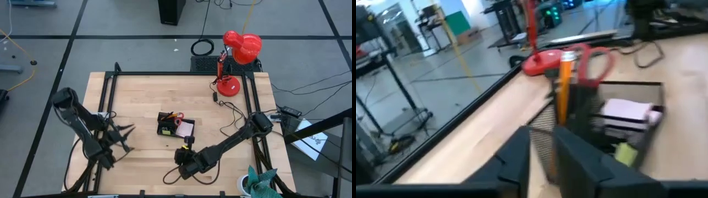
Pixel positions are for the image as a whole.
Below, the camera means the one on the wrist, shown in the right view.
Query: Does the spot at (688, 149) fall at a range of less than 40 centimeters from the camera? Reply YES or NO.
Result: YES
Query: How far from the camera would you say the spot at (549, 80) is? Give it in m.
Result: 0.638 meters or so.
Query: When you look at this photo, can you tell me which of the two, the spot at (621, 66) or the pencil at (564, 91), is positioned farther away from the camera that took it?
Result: Probably the spot at (621, 66).
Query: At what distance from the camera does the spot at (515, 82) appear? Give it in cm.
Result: Estimated at 71.2 centimeters.
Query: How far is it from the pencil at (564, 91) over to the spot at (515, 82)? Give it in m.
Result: About 0.414 meters.
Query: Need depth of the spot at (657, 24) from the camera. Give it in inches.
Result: Estimated at 26.3 inches.
